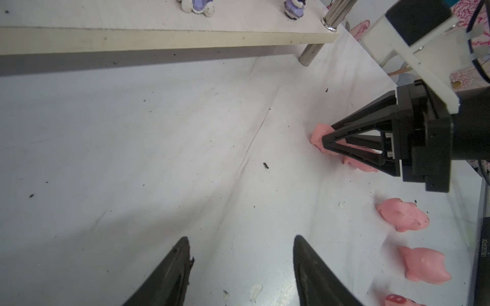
For alignment with the purple figurine @ x=296, y=12, the direction of travel is right.
According to the wrist camera, the purple figurine @ x=296, y=12 sits relative to the claw's center line at 13.6cm up.
For the fingertips to be even with the purple figurine @ x=296, y=12, the arm must advance 21.3cm.
